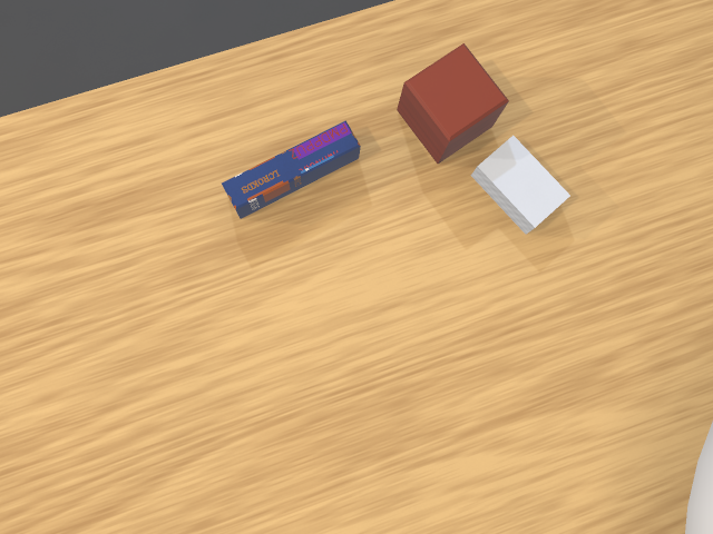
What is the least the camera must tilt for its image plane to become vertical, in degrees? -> 80
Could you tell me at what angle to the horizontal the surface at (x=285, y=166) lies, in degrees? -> 0
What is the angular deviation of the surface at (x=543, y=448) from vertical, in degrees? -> 90
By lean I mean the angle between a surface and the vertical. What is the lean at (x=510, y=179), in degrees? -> 90
